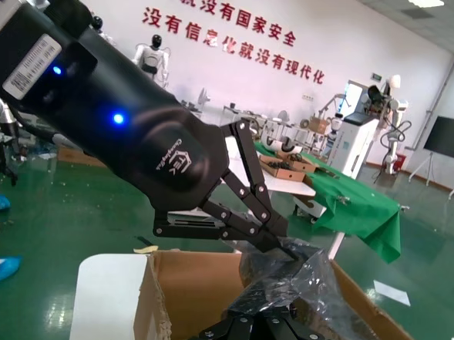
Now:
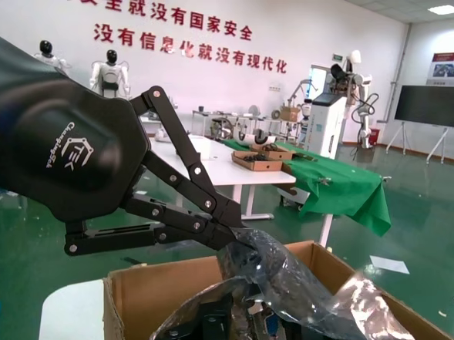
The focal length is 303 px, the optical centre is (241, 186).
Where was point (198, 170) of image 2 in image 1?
[261, 188]
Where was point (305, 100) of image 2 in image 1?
[336, 114]
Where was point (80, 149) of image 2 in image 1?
[182, 160]
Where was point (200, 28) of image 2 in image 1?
[246, 26]
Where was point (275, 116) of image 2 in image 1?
[303, 125]
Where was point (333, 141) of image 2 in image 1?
[357, 161]
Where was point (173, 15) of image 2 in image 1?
[221, 10]
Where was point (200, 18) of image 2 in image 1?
[247, 16]
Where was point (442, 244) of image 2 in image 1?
[449, 283]
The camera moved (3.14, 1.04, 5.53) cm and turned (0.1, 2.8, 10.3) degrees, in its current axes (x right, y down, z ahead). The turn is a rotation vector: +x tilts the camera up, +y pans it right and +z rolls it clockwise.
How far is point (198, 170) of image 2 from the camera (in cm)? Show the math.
In image 1: (261, 188)
Lens distortion: small
Corrected for the turn = (261, 188) rotated by (-0.1, -2.8, -10.3) degrees = (246, 186)
Parallax in x = 246 − 198 = 48 px
Pixels from centre = 246 − 241 = 5 px
Depth = (focal length × move right − pixels from centre × move ahead) / parallax = (303 × 3.14 − 5 × 5.53) / 48 = (951.42 − 27.65) / 48 = 923.77 / 48 = 19.2 cm
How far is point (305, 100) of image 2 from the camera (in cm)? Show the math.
In image 1: (336, 114)
Lens distortion: small
Corrected for the turn = (336, 114) rotated by (-0.1, -2.8, -10.3) degrees = (306, 101)
Parallax in x = 306 − 305 = 1 px, too small to triangulate
Estimated depth ≈ 661.8 cm
